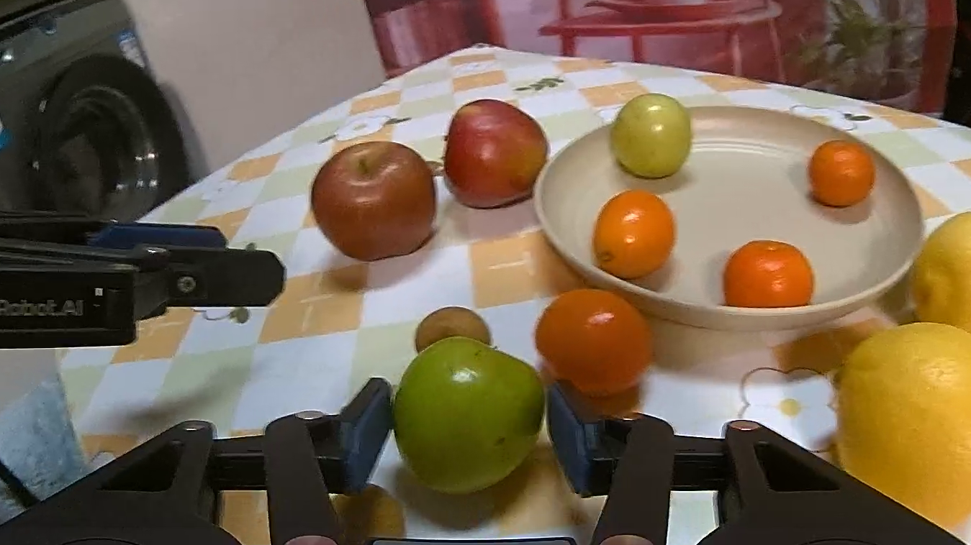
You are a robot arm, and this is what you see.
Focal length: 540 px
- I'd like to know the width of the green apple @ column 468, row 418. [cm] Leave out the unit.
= 4.0
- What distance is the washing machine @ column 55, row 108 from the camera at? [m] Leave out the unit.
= 0.781
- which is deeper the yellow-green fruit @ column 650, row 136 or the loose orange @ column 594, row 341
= yellow-green fruit
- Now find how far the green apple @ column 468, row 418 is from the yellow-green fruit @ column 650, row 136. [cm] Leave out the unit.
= 20.4
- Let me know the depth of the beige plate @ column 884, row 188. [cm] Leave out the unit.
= 21.8
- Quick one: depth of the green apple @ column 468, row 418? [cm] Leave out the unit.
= 13.0
